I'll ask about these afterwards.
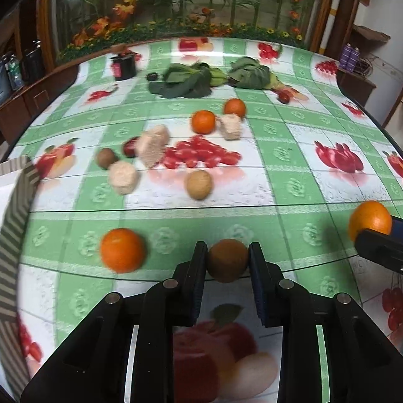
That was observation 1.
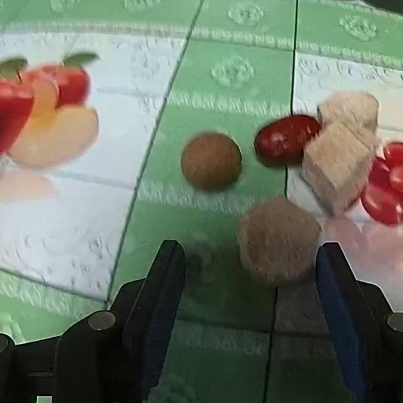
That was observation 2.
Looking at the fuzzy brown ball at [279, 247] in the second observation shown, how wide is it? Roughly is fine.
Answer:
0.03 meters.
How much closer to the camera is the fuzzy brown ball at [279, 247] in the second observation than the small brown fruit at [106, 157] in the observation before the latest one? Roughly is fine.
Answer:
0.05 meters.
